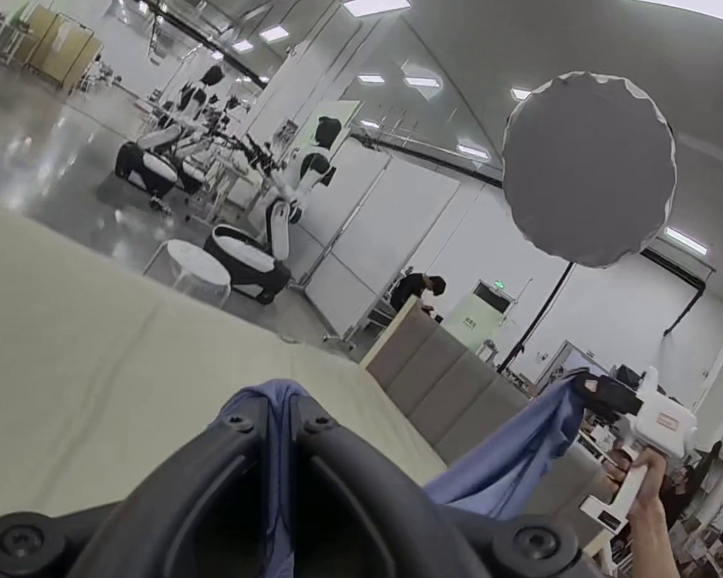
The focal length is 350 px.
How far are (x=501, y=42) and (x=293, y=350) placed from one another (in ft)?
20.450

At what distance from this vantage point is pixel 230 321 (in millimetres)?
1057

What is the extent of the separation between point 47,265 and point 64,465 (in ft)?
1.676

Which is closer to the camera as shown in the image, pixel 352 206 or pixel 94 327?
pixel 94 327

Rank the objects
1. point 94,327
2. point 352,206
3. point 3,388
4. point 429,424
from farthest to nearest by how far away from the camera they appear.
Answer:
1. point 352,206
2. point 429,424
3. point 94,327
4. point 3,388

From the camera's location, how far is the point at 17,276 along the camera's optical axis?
1.516ft

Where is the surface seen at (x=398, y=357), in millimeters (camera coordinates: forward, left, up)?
(1453, -156, -282)

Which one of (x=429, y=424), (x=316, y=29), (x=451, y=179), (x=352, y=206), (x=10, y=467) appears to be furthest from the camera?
(x=316, y=29)

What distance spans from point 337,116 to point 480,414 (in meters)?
3.435

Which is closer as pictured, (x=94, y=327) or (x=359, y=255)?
(x=94, y=327)

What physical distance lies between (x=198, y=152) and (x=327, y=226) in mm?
2222

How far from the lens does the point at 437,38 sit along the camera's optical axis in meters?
5.650

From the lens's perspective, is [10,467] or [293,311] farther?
[293,311]

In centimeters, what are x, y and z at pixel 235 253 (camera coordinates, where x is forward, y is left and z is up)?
(243.7, 91.0, 24.9)

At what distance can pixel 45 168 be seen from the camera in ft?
6.161

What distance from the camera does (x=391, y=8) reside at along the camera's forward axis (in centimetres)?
329.9

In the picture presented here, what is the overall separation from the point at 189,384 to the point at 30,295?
14.68 inches

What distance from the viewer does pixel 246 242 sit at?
8.703 feet

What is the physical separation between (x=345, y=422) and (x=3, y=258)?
96.6 centimetres

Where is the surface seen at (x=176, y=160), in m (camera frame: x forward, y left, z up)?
(3.836, 2.316, 1.626)

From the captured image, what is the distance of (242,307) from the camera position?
2.424 meters

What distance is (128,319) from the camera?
26.39 inches

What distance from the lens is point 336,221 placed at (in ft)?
12.443
